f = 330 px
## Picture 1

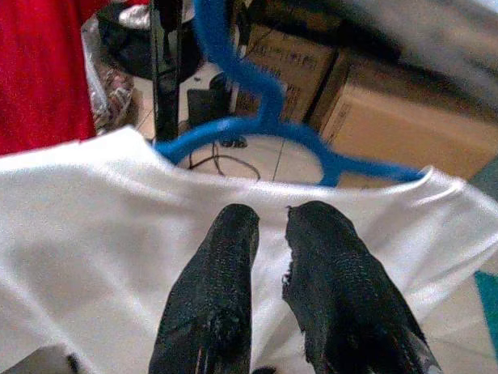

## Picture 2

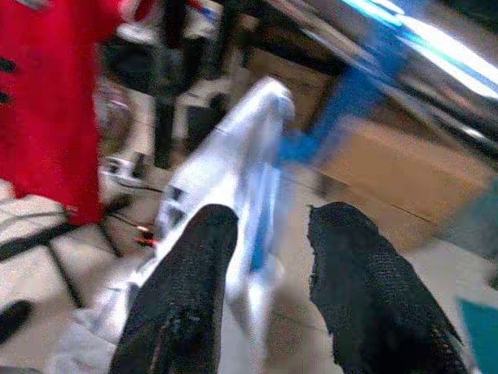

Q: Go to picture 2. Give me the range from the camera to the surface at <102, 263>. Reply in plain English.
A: The picture puts the surface at <102, 263> at a depth of 36 in.
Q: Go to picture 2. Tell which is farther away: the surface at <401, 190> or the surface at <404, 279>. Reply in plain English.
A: Between the surface at <401, 190> and the surface at <404, 279>, the greater distance from the camera belongs to the surface at <401, 190>.
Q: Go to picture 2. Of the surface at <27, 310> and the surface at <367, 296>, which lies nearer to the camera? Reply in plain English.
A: Of the surface at <27, 310> and the surface at <367, 296>, the one in front from the camera's view is the surface at <367, 296>.
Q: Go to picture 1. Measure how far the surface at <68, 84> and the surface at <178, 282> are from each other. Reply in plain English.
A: A string stretched from the surface at <68, 84> to the surface at <178, 282> would measure 23 in.
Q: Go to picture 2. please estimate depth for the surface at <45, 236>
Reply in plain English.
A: The estimated depth of the surface at <45, 236> from the camera is 36 in.
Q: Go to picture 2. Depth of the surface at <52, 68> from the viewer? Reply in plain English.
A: The surface at <52, 68> has a depth from the camera of 19 in.
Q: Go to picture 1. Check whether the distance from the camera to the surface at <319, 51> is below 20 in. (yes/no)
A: no
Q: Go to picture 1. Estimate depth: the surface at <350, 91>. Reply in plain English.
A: The surface at <350, 91> sits 37 in from the camera.
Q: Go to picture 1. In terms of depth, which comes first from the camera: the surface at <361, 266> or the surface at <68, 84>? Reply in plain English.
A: For the surface at <361, 266> versus the surface at <68, 84>, closer to the camera is the surface at <361, 266>.
